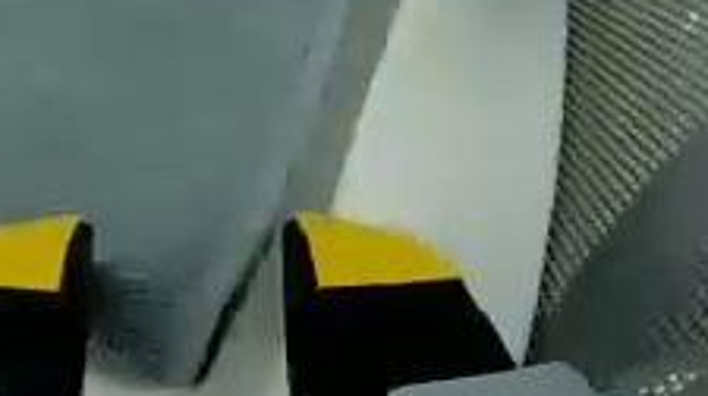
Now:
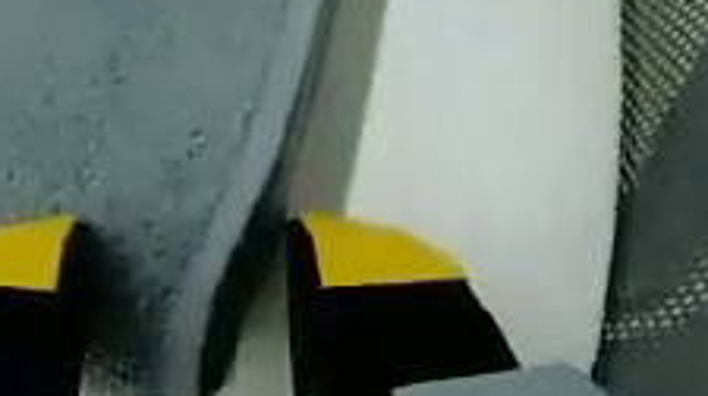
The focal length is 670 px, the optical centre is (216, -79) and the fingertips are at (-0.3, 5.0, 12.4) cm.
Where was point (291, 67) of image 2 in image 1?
[296, 132]
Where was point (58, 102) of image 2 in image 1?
[73, 134]
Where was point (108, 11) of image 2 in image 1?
[128, 65]
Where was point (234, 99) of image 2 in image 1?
[242, 150]
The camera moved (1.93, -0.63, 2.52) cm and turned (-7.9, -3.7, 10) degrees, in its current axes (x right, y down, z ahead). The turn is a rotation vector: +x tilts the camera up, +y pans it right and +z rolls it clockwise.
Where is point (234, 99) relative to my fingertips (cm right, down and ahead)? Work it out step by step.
Match in image 1: (242, 150)
Lens distortion: small
With the camera's turn undone = (242, 150) rotated by (7.9, 3.7, -10) degrees = (314, 41)
Disparity in x = 314 - 234 = 80 px
Pixels from centre = 314 - 216 = 98 px
Depth = (focal length · move right - pixels from centre · move ahead) / disparity = (670 · 1.93 - 98 · 2.52) / 80 = (1293.1 - 246.96) / 80 = 1046.14 / 80 = 13.1 cm
Right of the camera = (x - centre x) · depth / focal length = (234 - 216) · 13.1 / 670 = 0.4 cm
Down from the camera = (y - centre y) · depth / focal length = (99 - (-79)) · 13.1 / 670 = 3.5 cm
Offset = (right, down, depth) - fingertips = (0.4, 3.5, 13.1) - (-0.3, 5.0, 12.4) = (0.7, -1.5, 0.7) cm
Between the fingers? maybe
